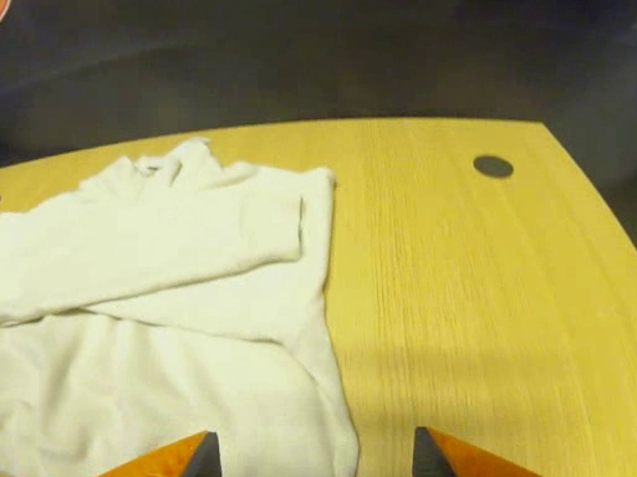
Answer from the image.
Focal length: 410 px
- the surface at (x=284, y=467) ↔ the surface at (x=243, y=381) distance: 3 inches
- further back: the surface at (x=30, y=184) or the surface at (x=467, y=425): the surface at (x=30, y=184)
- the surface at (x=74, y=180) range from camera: 22 inches
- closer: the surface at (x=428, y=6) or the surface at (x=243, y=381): the surface at (x=243, y=381)
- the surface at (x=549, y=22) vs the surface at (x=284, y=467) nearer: the surface at (x=284, y=467)
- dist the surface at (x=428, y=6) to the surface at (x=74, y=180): 24 inches
